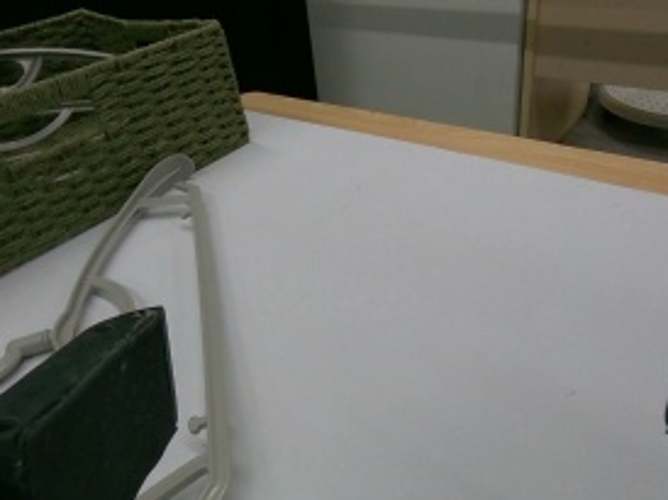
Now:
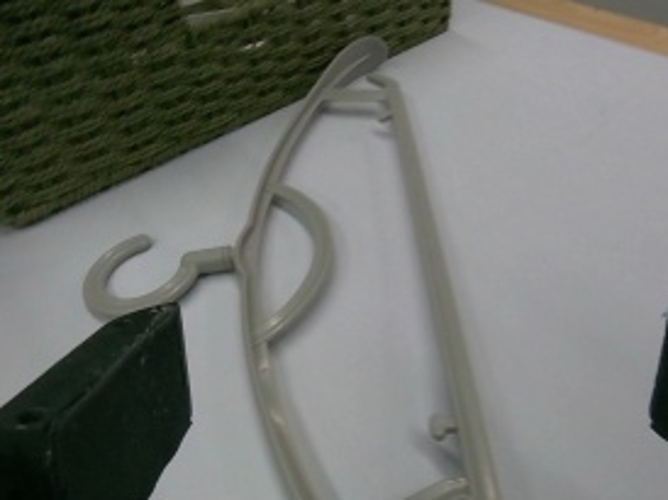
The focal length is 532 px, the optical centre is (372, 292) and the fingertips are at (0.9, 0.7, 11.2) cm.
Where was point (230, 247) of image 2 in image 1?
[49, 330]
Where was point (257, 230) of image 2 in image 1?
[74, 315]
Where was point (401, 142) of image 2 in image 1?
[197, 232]
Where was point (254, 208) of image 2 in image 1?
[73, 298]
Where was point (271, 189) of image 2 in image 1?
[89, 281]
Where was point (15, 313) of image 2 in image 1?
out of view
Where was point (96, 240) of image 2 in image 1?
out of view
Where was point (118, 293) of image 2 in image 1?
out of view
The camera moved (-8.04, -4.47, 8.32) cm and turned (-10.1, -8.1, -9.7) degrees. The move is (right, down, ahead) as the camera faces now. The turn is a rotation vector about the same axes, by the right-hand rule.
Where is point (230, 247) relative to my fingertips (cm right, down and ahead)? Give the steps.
Same point in image 1: (49, 330)
Lens distortion: small
With the camera's turn undone = (49, 330) rotated by (10.1, 8.1, 9.7) degrees = (147, 191)
Disparity in x = 147 − 230 = -83 px
Pixels from centre = 147 − 372 = -225 px
Depth = (focal length × move right − pixels from centre × move ahead) ÷ disparity = (532 × (-8.04) − (-225) × 8.32) ÷ (-83) = (-4277.28 − (-1872)) ÷ (-83) = -2405.28 ÷ (-83) = 29.0 cm
Right of the camera = (x − centre x) × depth ÷ focal length = (230 − 372) × 29.0 ÷ 532 = -7.7 cm
Down from the camera = (y − centre y) × depth ÷ focal length = (247 − 292) × 29.0 ÷ 532 = -2.5 cm
From the fingertips = (right, down, depth) − fingertips = (-7.7, -2.5, 29.0) − (0.9, 0.7, 11.2) = (-8.6, -3.2, 17.8) cm
Would the fingertips close on that exact spot? no
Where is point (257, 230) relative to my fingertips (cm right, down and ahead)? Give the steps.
Same point in image 1: (74, 315)
Lens distortion: small
With the camera's turn undone = (74, 315) rotated by (10.1, 8.1, 9.7) degrees = (170, 180)
Disparity in x = 170 − 257 = -87 px
Pixels from centre = 170 − 372 = -202 px
Depth = (focal length × move right − pixels from centre × move ahead) ÷ disparity = (532 × (-8.04) − (-202) × 8.32) ÷ (-87) = (-4277.28 − (-1680.64)) ÷ (-87) = -2596.64 ÷ (-87) = 29.8 cm
Right of the camera = (x − centre x) × depth ÷ focal length = (257 − 372) × 29.8 ÷ 532 = -6.4 cm
Down from the camera = (y − centre y) × depth ÷ focal length = (230 − 292) × 29.8 ÷ 532 = -3.5 cm
From the fingertips = (right, down, depth) − fingertips = (-6.4, -3.5, 29.8) − (0.9, 0.7, 11.2) = (-7.3, -4.2, 18.6) cm
Would the fingertips close on that exact spot? no
